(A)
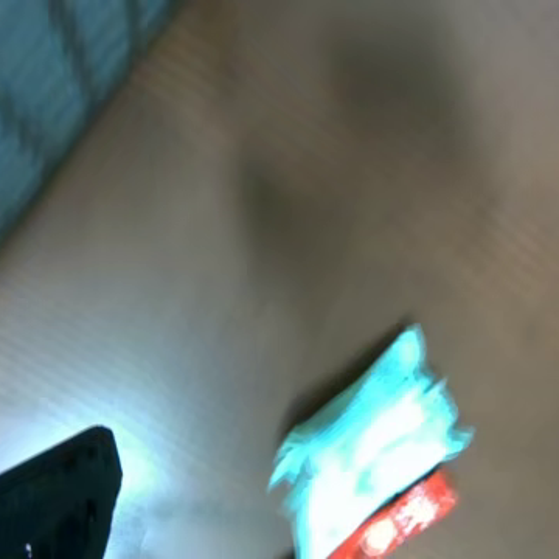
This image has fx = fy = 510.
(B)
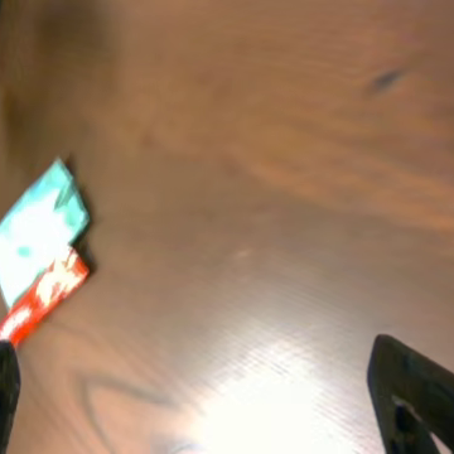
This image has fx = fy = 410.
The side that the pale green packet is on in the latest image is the left.
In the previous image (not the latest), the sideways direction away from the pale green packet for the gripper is left.
